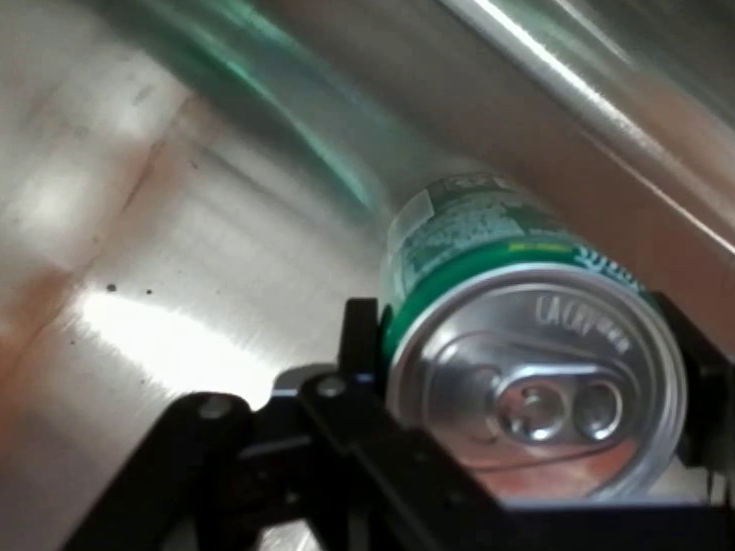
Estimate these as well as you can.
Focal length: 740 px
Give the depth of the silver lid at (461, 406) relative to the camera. 13.7 cm
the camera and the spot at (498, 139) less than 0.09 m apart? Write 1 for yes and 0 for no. 0
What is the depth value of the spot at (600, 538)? 9.1 cm
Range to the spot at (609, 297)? 13.2 cm
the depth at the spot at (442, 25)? 19.7 cm
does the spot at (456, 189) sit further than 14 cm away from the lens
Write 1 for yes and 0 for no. 1
